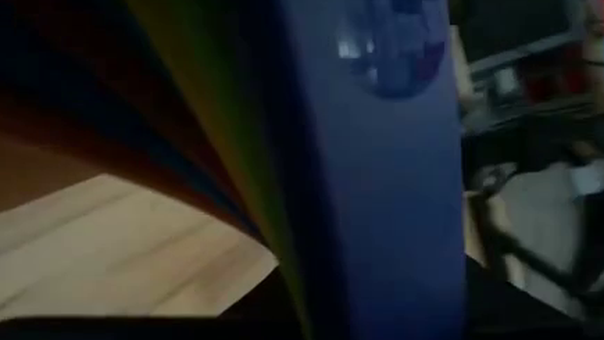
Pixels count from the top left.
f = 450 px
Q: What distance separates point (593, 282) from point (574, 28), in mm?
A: About 1677 millimeters, straight-line.
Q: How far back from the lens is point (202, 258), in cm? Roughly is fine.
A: I'd say 32 centimeters.
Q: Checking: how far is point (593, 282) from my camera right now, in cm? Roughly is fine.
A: 30 centimeters.
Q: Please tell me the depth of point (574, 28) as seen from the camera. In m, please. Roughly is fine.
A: Roughly 1.62 meters.
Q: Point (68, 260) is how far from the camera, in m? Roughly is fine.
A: I'd say 0.25 meters.
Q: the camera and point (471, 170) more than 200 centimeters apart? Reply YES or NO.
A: NO
